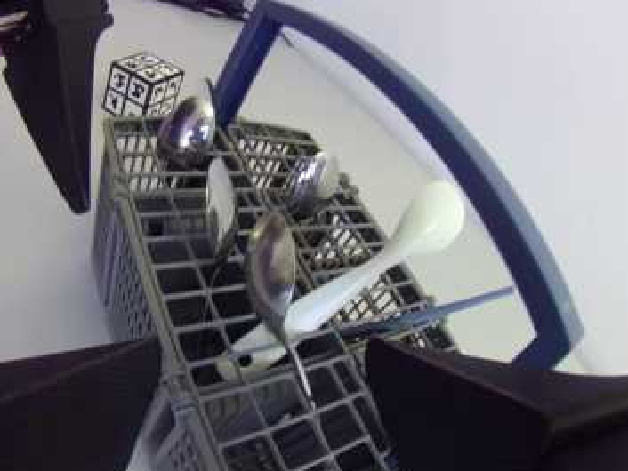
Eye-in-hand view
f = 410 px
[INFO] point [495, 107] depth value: 58 cm
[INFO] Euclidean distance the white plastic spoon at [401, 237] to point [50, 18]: 16 cm
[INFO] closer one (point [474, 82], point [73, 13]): Point [73, 13]
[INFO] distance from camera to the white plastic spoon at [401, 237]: 17 cm
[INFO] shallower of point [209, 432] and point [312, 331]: Point [209, 432]
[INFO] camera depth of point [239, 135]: 22 cm
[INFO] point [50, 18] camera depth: 11 cm
